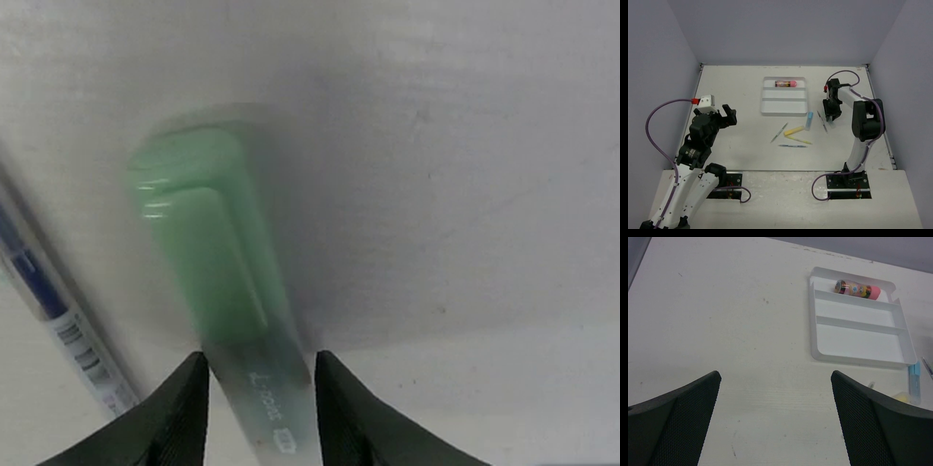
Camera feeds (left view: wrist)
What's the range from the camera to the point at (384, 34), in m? It's roughly 0.104 meters from the lens.
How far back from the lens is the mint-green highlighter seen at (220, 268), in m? 0.114 meters.
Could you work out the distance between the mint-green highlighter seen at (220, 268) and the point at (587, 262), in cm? Just about 8.9 centimeters.
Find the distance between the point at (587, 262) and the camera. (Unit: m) That's 0.142 meters.
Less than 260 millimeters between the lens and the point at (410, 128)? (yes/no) yes
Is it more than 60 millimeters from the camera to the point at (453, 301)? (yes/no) yes
